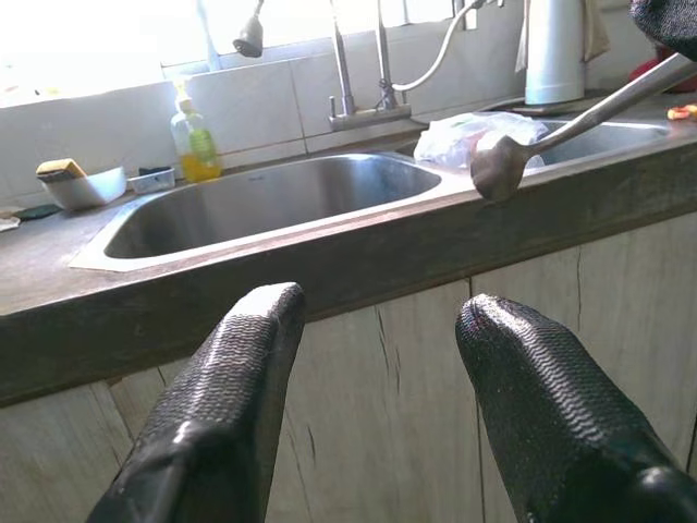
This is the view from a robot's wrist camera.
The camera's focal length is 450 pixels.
Roughly how far is the spot at column 406, row 335 from the spot at column 245, row 357 in the actual scene?
[1] 20.5 centimeters
[2] 44.7 centimeters
[2] 44.7 centimeters
How far from the spot at column 588, row 357 is the spot at column 17, row 274?
[1] 57.4 centimeters
[2] 13.3 centimeters
[3] 6.4 centimeters
[4] 27.6 centimeters
[1] 57.4 centimeters
Could you estimate how far the spot at column 612, row 355 is from the camera?
[1] 29.5 centimeters
[2] 263.8 centimeters
[3] 61.2 centimeters
[4] 127.1 centimeters
[3] 61.2 centimeters
Please tell me the depth of the spot at column 363, row 436 as seen from the camera.
[1] 53.8 centimeters
[2] 36.5 centimeters
[1] 53.8 centimeters
In terms of distance to the camera, which is greater: the spot at column 17, row 274 or the spot at column 245, row 357?
[1] the spot at column 245, row 357
[2] the spot at column 17, row 274
[2] the spot at column 17, row 274
Report the point-to-point distance between the spot at column 363, row 436 and the spot at column 63, row 399.
[1] 52.7 centimeters
[2] 32.4 centimeters
[3] 19.9 centimeters
[2] 32.4 centimeters
What is the depth value of the spot at column 63, row 399?
[1] 42.6 centimeters
[2] 93.3 centimeters
[1] 42.6 centimeters
Checking: how far is the spot at column 406, row 335 from my camera right now?
[1] 26.6 centimeters
[2] 50.0 centimeters
[2] 50.0 centimeters
